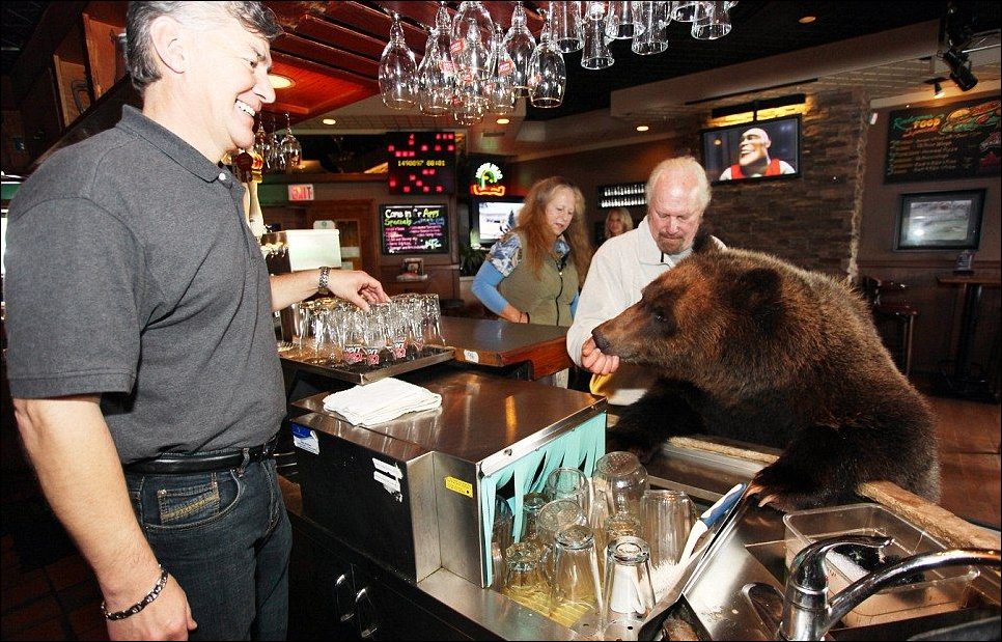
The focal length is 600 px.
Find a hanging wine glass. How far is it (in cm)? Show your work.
Pixel: (547, 72)
Edge pixels: (547, 16), (547, 107)
Apparent span = 107 − 16 = 91 px
Actual span ≈ 21.1 cm
Distance from the camera = focal length × actual span ÷ apparent span = 600 × 21.1 ÷ 91 = 139.1 cm
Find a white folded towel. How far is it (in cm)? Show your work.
Pixel: (381, 401)
Edge pixels: (324, 407), (441, 395)
Apparent span = √((441 − 324)² + (407 − 395)²) = 118 px
Actual span ≈ 21.6 cm
Distance from the camera = focal length × actual span ÷ apparent span = 600 × 21.6 ÷ 118 = 109.8 cm
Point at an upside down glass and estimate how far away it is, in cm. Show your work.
Pixel: (575, 576)
Edge pixels: (572, 624), (578, 525)
Apparent span = √((578 − 572)² + (624 − 525)²) = 99 px
Actual span ≈ 14.6 cm
Distance from the camera = focal length × actual span ÷ apparent span = 600 × 14.6 ÷ 99 = 88.5 cm
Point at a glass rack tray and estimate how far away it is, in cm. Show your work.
Pixel: (366, 370)
Edge pixels: (279, 356), (451, 360)
Apparent span = √((451 − 279)² + (360 − 356)²) = 172 px
Actual span ≈ 38.4 cm
Distance from the camera = focal length × actual span ÷ apparent span = 600 × 38.4 ÷ 172 = 134.0 cm
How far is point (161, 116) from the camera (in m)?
0.851
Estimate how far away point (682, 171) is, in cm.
153.8
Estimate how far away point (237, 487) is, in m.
0.915
